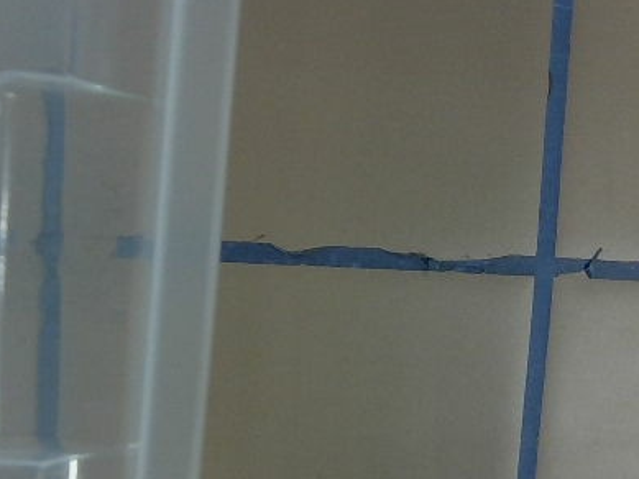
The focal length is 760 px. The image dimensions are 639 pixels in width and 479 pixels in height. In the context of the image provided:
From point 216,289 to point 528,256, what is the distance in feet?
0.510

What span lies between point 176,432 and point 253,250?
0.310 ft

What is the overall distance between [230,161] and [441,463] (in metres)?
0.183

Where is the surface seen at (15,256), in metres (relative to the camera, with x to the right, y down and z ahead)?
(-0.138, 0.008, 0.338)

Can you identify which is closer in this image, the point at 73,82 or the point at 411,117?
the point at 73,82

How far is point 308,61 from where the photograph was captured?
358mm

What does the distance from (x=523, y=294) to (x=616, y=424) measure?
87 millimetres

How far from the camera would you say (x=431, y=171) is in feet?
1.219

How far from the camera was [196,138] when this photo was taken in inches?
13.80

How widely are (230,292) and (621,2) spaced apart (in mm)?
237

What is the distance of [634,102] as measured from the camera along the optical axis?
0.388 metres

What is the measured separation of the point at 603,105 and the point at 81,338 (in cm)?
27.7

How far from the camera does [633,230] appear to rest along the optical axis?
39.2 cm

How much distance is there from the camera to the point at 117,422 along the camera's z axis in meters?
0.350

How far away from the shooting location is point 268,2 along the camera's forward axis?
0.353 metres

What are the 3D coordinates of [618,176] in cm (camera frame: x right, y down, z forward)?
(14.9, -3.1, 38.9)

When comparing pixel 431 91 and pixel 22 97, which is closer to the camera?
pixel 22 97

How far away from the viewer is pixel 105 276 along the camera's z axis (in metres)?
0.346

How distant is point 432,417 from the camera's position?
379 mm

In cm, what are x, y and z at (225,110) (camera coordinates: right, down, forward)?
(-4.3, -5.9, 35.2)
